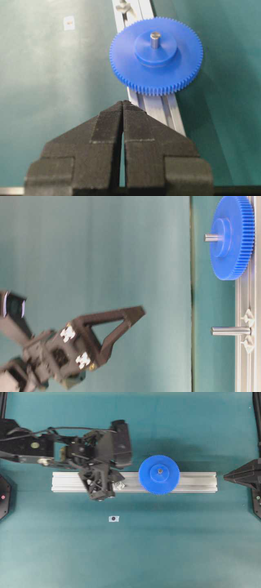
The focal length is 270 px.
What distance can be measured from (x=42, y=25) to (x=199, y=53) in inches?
10.96

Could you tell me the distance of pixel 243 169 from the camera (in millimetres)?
310

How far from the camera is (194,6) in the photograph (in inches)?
17.45

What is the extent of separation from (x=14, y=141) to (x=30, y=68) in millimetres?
120

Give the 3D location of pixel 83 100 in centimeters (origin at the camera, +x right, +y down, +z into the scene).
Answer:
(-6.5, -0.2, 37.5)

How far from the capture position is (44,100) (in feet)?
1.249

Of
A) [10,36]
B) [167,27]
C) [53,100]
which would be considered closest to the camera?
[167,27]

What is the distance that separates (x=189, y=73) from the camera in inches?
12.22

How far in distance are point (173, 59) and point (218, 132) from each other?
0.356 ft

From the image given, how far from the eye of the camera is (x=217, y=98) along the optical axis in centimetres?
35.7

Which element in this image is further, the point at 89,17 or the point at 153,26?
the point at 89,17

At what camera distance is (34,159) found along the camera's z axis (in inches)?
13.34

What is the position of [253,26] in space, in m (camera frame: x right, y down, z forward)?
(0.193, -0.117, 0.412)

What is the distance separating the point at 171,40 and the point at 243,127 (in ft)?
0.468

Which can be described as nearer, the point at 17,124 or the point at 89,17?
the point at 17,124

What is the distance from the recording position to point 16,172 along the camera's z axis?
333 millimetres

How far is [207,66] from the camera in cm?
38.4

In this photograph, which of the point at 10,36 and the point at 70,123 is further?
the point at 10,36

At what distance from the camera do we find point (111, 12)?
455 millimetres

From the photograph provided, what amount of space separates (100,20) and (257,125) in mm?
292

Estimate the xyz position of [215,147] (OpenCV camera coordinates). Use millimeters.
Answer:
(107, 56, 325)

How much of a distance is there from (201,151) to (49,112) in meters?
0.210

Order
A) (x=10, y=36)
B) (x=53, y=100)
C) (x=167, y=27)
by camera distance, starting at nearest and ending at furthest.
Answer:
(x=167, y=27) < (x=53, y=100) < (x=10, y=36)
